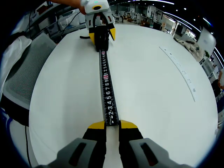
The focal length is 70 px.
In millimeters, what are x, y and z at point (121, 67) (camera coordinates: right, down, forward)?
(20, -50, 192)

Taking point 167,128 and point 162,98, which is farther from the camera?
point 162,98

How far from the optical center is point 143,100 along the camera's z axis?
0.146m

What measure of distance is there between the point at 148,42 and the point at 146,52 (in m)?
0.114

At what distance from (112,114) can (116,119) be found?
0.44 inches

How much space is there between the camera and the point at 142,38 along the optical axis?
312 millimetres

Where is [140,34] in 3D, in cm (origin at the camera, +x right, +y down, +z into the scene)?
(16.5, -32.3, 35.2)

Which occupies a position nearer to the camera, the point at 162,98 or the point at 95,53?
the point at 162,98

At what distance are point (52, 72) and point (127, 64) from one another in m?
0.250

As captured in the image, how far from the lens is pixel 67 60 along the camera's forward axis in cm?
21.7

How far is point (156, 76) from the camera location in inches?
7.04

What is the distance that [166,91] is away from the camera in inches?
6.12

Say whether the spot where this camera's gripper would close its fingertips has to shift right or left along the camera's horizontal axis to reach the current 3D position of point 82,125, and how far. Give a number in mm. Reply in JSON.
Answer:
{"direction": "left", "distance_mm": 64}

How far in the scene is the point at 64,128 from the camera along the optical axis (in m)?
0.112

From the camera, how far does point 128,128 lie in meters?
0.081

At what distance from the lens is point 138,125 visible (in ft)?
0.398

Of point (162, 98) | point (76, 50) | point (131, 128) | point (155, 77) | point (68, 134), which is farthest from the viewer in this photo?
point (76, 50)

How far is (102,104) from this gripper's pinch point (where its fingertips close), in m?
0.041

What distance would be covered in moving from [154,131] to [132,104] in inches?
3.04

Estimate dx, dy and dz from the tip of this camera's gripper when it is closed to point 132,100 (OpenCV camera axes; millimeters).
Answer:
(35, -34, 22)

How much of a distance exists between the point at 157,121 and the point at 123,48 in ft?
0.819

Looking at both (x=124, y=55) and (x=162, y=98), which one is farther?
(x=124, y=55)

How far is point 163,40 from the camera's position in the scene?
35.1 centimetres

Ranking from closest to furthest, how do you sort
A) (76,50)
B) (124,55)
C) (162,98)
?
(162,98)
(124,55)
(76,50)

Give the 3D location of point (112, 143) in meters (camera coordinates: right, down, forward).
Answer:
(-0.002, 0.103, 0.104)

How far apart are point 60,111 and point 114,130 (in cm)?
12.5

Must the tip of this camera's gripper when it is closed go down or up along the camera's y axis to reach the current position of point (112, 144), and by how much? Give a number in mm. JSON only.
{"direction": "down", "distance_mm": 41}
